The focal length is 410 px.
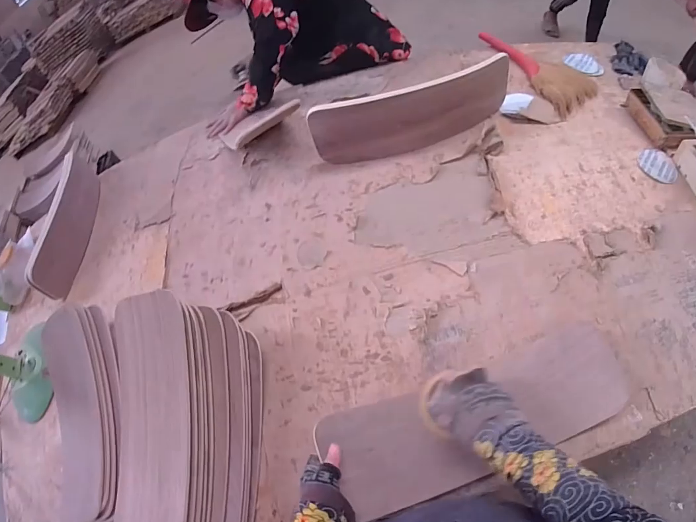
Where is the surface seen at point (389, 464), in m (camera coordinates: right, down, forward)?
(0.057, 0.315, 0.577)

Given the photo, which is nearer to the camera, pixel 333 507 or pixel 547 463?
pixel 547 463

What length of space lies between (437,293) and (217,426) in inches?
19.02

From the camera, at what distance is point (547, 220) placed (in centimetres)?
80.1

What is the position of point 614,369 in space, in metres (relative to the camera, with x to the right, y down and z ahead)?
(0.453, 0.176, 0.571)

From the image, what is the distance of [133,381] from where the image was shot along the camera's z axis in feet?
2.181

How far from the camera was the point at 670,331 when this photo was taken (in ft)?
2.043

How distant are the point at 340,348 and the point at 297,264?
213 millimetres

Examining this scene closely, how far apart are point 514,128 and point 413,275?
0.505 metres

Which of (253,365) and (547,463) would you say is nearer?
(547,463)

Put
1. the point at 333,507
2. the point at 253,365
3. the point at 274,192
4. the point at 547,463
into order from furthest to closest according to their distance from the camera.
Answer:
the point at 274,192 > the point at 253,365 > the point at 333,507 > the point at 547,463

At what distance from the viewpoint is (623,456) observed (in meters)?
1.141

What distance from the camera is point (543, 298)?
71.1 cm

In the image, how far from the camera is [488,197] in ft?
2.757

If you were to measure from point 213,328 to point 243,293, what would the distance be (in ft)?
0.575

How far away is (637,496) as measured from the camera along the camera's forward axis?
3.410 feet

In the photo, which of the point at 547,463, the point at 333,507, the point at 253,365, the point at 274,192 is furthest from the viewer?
the point at 274,192

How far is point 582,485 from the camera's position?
0.351 meters

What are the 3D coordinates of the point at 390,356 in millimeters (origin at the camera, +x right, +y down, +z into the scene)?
(76, 175, 735)

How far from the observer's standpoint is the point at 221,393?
0.686 metres

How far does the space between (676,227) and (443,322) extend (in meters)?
0.622

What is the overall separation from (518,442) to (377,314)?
1.276 ft
